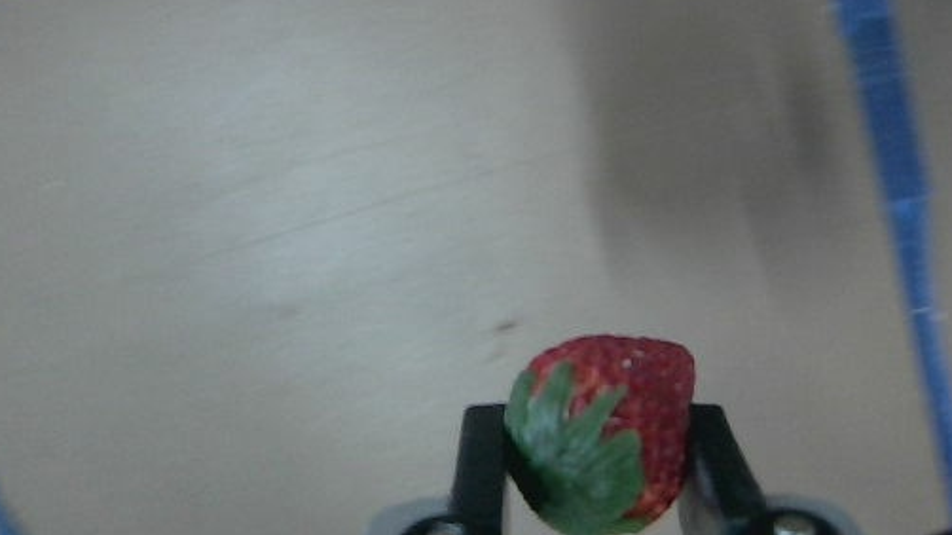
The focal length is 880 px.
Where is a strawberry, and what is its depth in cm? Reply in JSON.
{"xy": [596, 408], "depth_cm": 13.7}
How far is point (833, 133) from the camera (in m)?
0.184
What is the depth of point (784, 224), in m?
0.191
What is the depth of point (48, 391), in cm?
22.1
